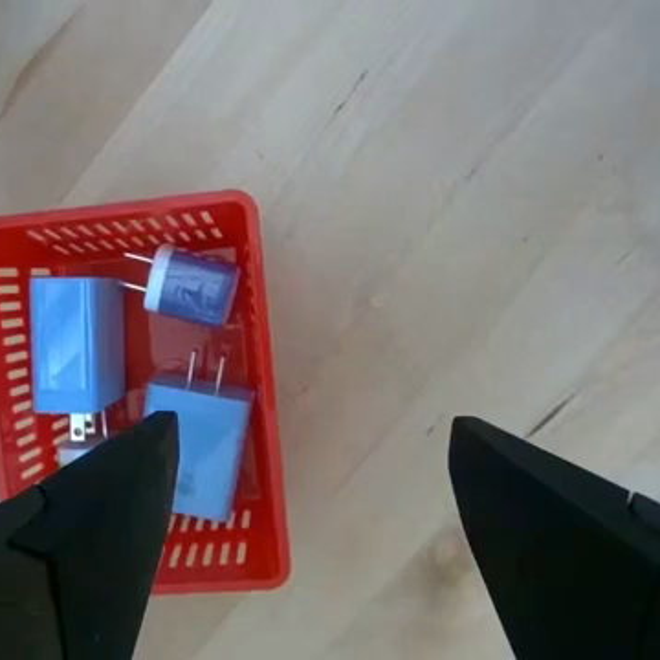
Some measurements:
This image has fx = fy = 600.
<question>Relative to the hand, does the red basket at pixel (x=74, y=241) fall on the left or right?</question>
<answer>Left</answer>
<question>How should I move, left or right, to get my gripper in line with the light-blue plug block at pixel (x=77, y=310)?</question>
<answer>Left</answer>
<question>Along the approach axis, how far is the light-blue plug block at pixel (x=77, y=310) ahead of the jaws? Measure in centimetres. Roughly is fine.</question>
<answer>12 cm</answer>
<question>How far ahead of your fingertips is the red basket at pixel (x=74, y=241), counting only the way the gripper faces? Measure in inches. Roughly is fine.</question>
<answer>6 in</answer>
